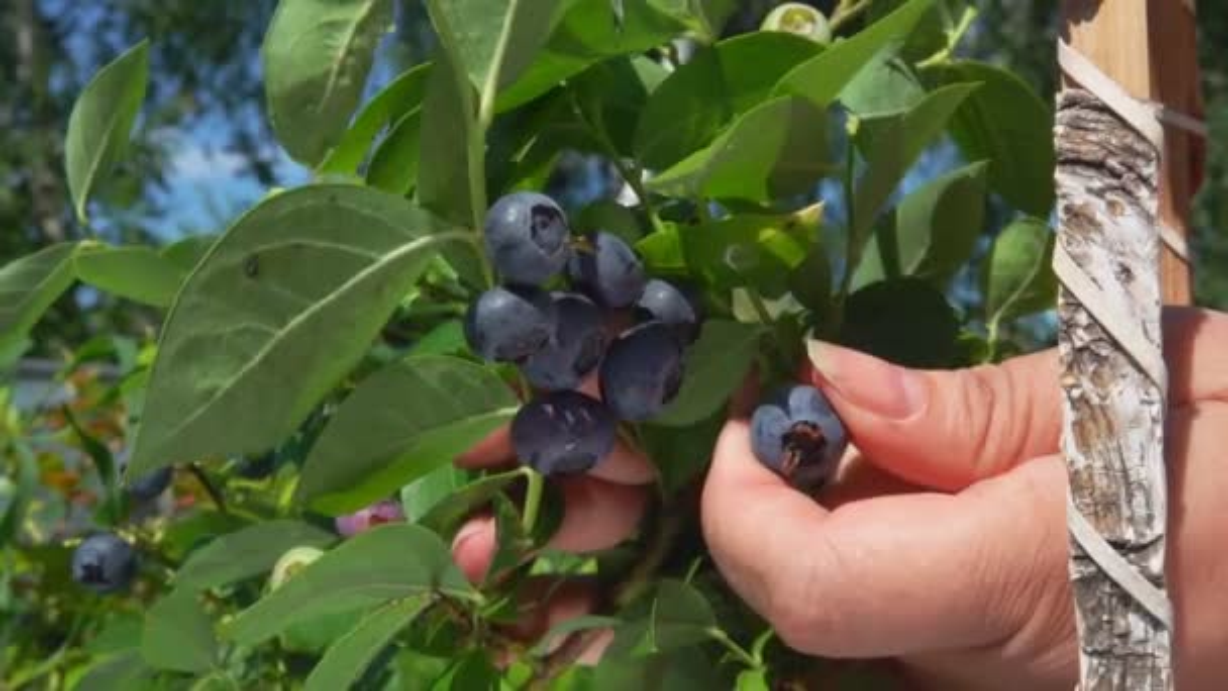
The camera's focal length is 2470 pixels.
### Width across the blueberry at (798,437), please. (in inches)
Close to 0.6 inches.

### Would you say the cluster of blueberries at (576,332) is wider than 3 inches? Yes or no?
No.

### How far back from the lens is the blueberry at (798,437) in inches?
Depth: 15.9 inches.

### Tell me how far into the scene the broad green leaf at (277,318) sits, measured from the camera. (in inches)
Around 14.2 inches.

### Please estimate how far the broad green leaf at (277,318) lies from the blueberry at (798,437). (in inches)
approx 3.6 inches

